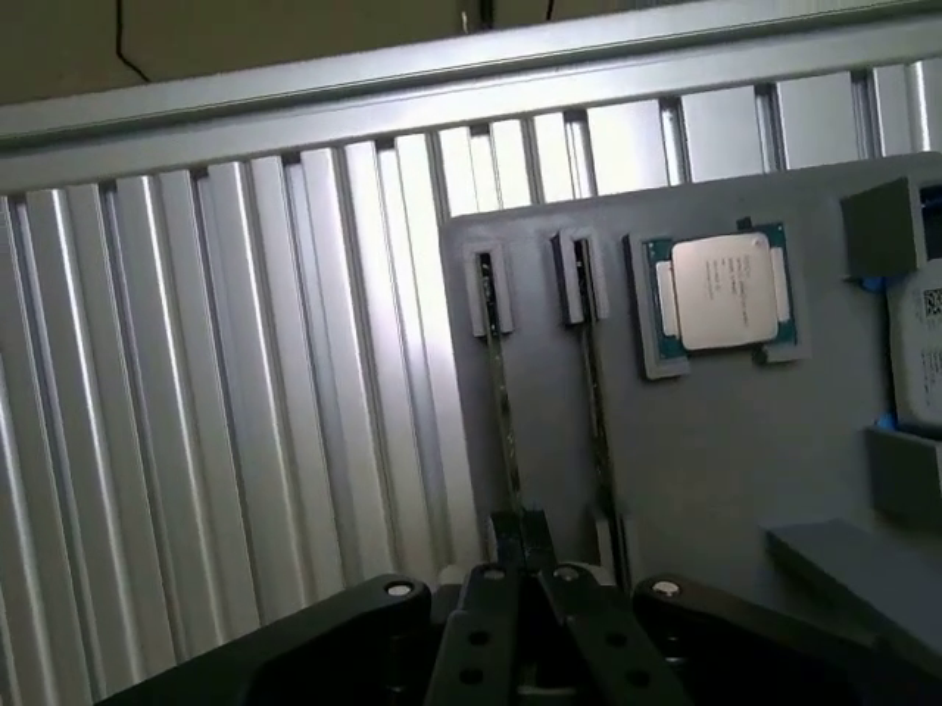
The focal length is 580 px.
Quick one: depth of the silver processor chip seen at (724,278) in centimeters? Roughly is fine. 22 centimeters
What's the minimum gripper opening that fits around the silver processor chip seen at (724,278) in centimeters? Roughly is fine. 4 centimeters
